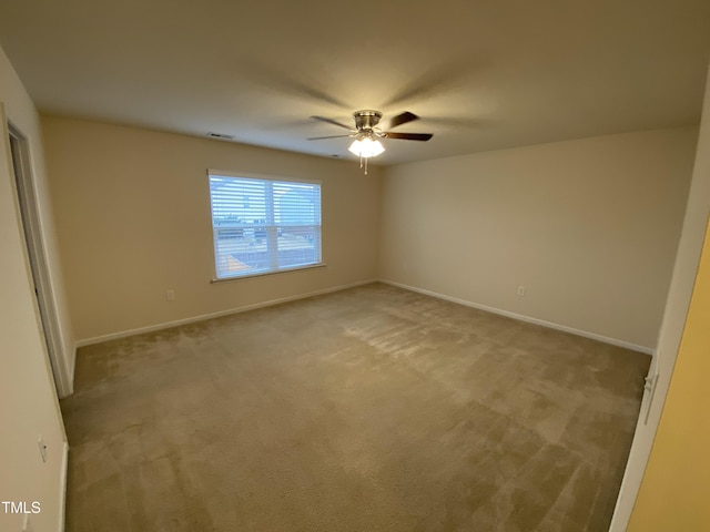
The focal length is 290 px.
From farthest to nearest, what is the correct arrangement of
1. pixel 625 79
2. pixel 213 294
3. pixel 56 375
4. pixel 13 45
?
1. pixel 213 294
2. pixel 56 375
3. pixel 625 79
4. pixel 13 45

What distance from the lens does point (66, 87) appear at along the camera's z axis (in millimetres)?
2064

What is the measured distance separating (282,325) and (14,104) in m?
2.87

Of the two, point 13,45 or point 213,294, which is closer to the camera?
point 13,45

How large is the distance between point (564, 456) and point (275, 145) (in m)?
4.25

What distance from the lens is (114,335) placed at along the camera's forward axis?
3.29 meters

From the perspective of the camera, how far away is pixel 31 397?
1285 millimetres

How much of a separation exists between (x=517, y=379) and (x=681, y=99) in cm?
247

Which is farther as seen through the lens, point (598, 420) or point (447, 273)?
point (447, 273)

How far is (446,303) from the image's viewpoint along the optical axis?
15.5 ft

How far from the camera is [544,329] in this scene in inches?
146

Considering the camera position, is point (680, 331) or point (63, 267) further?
point (63, 267)

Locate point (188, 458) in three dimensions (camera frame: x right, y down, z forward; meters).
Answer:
(-1.01, 1.16, 1.75)

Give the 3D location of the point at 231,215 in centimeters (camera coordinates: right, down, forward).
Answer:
(-169, -69, 396)

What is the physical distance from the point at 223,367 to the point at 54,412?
3.98 ft

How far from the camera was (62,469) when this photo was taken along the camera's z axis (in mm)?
1570

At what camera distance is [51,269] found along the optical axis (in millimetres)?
2289

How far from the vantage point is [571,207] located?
347cm

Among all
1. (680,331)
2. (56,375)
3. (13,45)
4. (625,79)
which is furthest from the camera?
(56,375)

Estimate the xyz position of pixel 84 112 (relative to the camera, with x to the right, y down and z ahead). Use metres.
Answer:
(-2.42, -1.38, 2.61)

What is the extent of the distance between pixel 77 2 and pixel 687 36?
2752 mm

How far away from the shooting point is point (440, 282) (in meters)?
4.96

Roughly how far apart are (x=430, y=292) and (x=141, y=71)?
4571 mm
